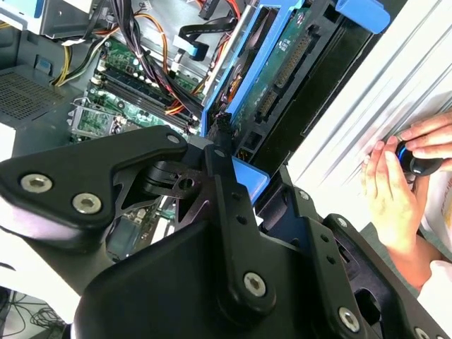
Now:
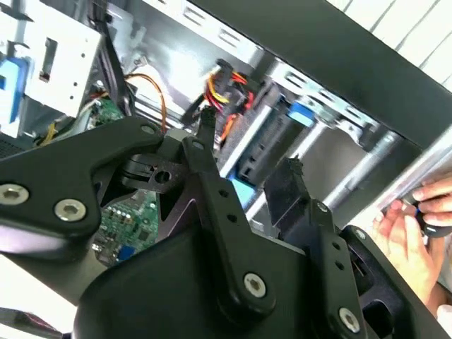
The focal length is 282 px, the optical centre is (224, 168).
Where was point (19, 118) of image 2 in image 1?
[42, 15]
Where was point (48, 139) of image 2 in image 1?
[61, 80]
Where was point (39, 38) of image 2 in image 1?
out of view
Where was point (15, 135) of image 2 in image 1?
[38, 32]
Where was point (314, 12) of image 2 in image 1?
out of view
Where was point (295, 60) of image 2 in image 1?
out of view
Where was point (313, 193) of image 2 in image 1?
hidden
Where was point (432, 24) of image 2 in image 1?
out of view
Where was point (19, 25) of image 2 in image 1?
out of view
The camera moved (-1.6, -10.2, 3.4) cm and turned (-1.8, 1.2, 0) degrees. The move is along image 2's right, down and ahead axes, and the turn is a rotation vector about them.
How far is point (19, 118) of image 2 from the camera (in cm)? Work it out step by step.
In image 1: (42, 15)
Lens distortion: small
With the camera's turn undone = (42, 15) rotated by (1.8, -1.2, 0) degrees = (30, 1)
Disparity in y = 1 - 118 = -117 px
Pixels from centre = 1 - 168 = -167 px
Depth = (focal length * move down - pixels from centre * move ahead) / disparity = (282 * (-10.2) - (-167) * 3.4) / (-117) = (-2876.4 - (-567.8)) / (-117) = -2308.6 / (-117) = 19.7 cm
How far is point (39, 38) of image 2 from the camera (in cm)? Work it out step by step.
In image 1: out of view, so can't triangulate
Depth: about 16.6 cm
